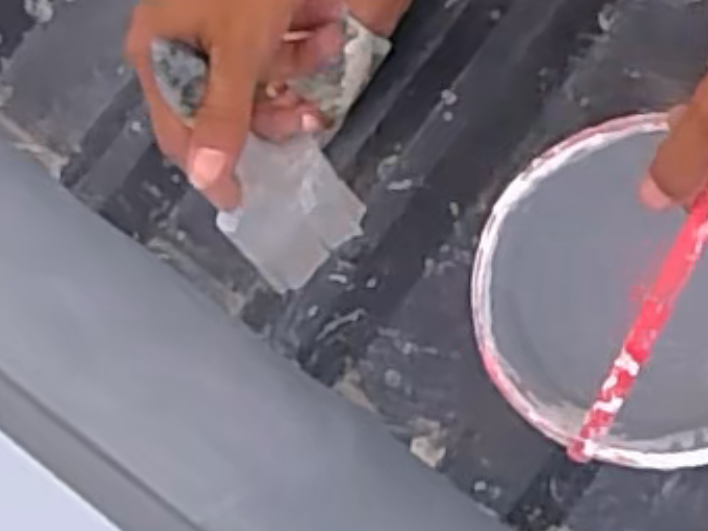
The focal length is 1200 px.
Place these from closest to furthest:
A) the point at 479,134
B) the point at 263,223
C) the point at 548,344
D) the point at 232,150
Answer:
1. the point at 232,150
2. the point at 263,223
3. the point at 548,344
4. the point at 479,134

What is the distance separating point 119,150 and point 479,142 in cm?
30.8

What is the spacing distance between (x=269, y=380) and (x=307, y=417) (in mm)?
58

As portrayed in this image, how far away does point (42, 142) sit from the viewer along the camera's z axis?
1102 millimetres

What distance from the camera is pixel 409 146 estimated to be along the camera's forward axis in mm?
1001

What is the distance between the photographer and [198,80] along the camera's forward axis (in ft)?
1.63

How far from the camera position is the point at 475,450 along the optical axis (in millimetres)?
977

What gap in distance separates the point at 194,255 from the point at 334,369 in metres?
0.16

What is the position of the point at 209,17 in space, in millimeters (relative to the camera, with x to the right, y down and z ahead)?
(-59, -100, 486)

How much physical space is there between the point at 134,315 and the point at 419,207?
420 mm

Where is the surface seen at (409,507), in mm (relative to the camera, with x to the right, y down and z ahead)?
(56, 244, 1215)

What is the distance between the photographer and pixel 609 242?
861mm

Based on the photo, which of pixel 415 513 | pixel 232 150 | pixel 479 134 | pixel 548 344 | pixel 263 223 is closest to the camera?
pixel 232 150

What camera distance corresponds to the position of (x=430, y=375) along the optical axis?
1.00 meters

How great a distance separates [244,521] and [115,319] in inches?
10.19

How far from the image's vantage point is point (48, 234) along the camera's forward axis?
1320 millimetres

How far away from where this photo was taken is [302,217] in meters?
0.61

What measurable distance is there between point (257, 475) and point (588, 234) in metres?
0.51

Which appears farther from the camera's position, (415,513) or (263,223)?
(415,513)

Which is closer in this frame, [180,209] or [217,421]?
[180,209]

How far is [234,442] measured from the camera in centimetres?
123.8

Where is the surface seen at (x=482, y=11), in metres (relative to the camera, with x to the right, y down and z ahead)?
(0.110, -0.218, 1.022)

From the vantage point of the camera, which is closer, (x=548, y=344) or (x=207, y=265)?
(x=548, y=344)
